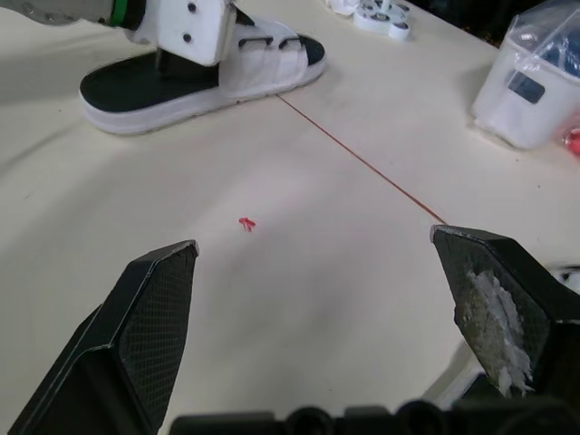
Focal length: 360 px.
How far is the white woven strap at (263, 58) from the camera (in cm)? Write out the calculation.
Physical span ≈ 6.9 cm
Opposite edges: (263, 20), (263, 94)
Span in pixels = 94 - 20 = 74 px
Distance = focal length * physical span / span in pixels = 360 * 6.9 / 74 = 33.6 cm
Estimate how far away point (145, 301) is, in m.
0.069
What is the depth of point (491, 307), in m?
0.073
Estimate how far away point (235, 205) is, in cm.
26.5
